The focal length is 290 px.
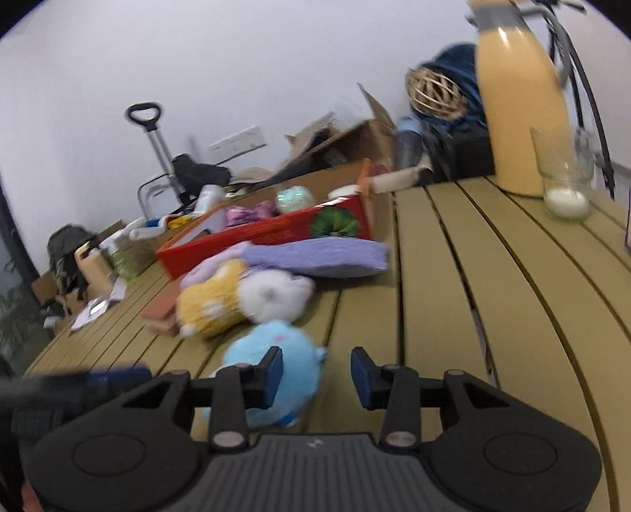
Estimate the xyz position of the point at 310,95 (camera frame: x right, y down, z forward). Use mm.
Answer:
(-23, -681, 899)

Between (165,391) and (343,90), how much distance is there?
107.0 centimetres

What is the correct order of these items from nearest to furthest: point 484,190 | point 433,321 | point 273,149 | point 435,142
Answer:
point 433,321, point 484,190, point 435,142, point 273,149

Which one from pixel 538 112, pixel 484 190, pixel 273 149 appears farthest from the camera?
pixel 273 149

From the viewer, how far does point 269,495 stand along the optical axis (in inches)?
1.58

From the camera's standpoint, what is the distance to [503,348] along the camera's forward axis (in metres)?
0.16

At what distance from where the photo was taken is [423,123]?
2.000 feet

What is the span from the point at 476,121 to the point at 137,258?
988mm

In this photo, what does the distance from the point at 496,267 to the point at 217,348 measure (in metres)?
0.27

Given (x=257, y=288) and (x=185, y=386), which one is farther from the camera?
(x=257, y=288)

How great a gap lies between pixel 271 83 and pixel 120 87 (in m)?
0.82

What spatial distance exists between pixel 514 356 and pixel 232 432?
0.17 metres

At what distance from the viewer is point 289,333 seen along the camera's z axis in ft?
0.54

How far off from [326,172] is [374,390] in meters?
0.47

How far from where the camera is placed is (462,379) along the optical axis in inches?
3.27

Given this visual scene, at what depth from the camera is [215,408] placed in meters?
0.07

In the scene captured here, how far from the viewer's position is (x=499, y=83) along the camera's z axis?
257mm

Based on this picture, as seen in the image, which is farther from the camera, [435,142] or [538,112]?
[435,142]

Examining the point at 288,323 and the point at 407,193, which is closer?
the point at 288,323

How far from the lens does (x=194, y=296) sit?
26.8cm

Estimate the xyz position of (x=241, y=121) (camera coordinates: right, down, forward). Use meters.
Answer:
(-0.295, -0.642, 0.997)

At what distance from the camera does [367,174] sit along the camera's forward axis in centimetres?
39.8

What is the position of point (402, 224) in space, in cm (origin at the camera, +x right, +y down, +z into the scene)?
(11.2, -7.9, 36.5)
